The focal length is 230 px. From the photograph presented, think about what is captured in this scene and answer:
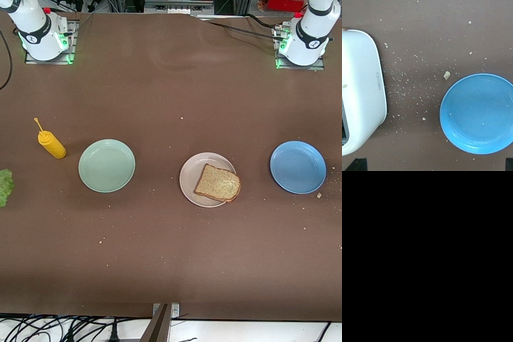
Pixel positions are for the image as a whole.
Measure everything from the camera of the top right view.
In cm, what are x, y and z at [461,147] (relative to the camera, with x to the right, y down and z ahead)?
(8.2, 14.8, 56.4)

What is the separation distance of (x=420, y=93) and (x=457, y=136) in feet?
0.448

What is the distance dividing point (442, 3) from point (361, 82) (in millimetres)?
244

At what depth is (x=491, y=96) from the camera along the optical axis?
1.771ft

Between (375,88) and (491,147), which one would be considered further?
(491,147)

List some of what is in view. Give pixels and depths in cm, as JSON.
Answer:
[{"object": "white toaster", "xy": [356, 78], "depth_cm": 41.9}, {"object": "blue plate", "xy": [482, 113], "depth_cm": 55.4}]

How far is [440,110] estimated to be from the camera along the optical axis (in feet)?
1.782

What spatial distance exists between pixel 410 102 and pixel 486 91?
0.185 meters

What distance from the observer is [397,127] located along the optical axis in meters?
0.593

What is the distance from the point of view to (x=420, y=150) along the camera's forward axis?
1.971 ft

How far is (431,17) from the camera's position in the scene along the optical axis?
0.521 metres

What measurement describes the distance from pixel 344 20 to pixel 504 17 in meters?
0.360

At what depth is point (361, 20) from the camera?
21.25 inches

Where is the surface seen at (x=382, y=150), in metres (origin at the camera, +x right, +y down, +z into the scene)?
(-0.111, 0.162, 0.612)

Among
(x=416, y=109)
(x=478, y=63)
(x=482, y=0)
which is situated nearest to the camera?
(x=482, y=0)

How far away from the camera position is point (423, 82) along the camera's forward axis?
0.558m

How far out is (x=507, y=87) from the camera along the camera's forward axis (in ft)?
1.710
